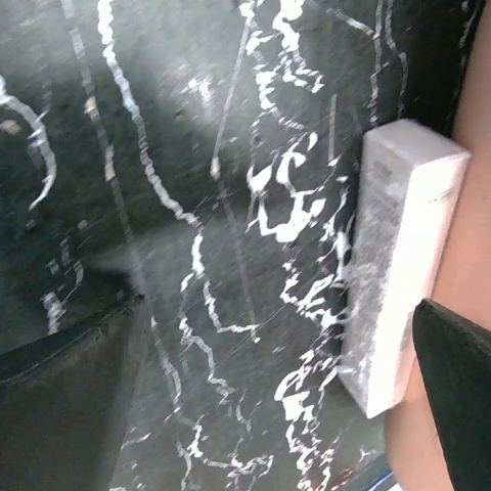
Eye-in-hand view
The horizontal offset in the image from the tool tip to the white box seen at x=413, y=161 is 0.047 meters to the right.
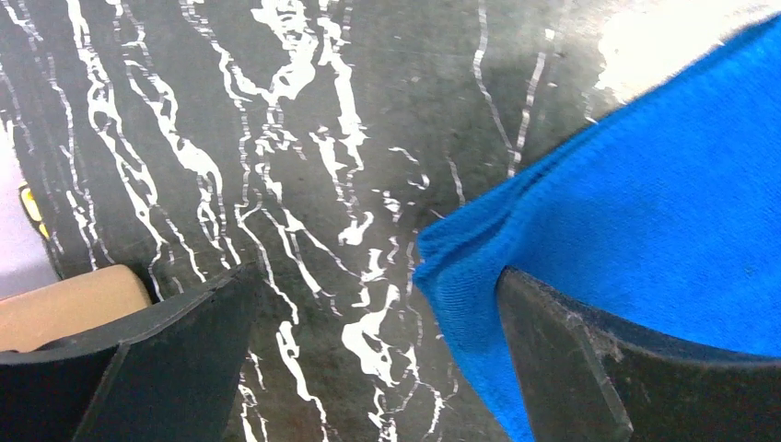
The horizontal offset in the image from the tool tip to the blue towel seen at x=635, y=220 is 0.091 meters to the right.
